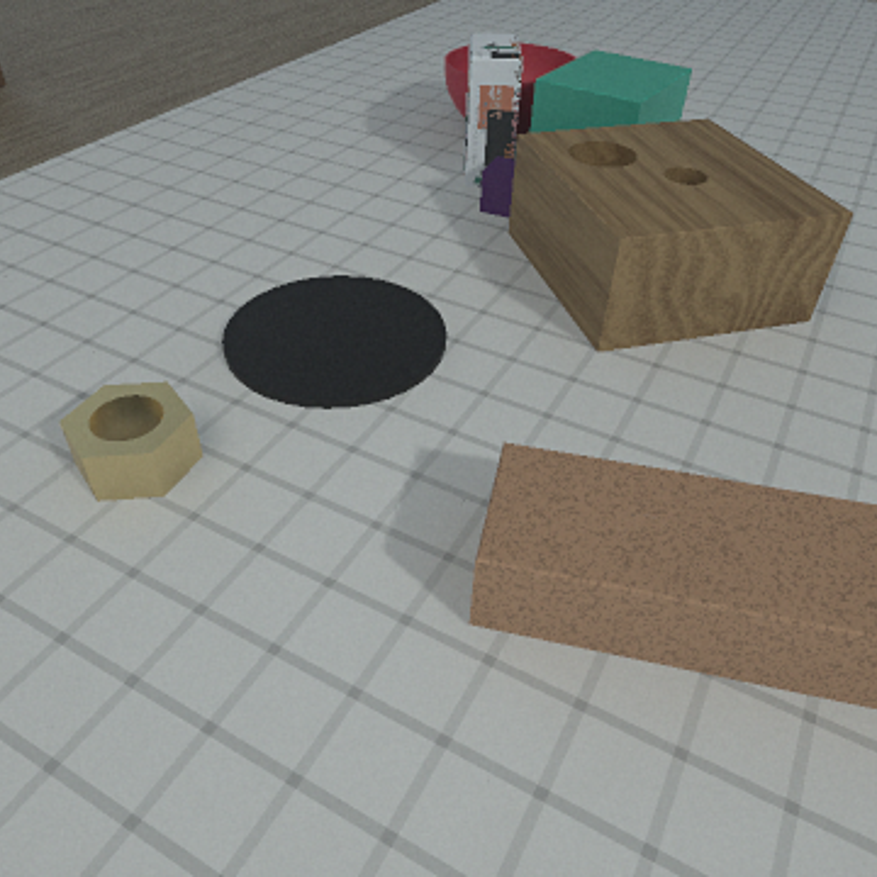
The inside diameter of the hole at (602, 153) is 3.2 cm.
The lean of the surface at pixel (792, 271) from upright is 0 deg.
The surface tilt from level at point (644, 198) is 0 deg.
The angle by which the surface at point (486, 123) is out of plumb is 0 deg.
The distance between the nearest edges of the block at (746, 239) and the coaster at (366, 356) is 6.0 cm.
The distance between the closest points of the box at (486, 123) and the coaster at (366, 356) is 12.6 cm.
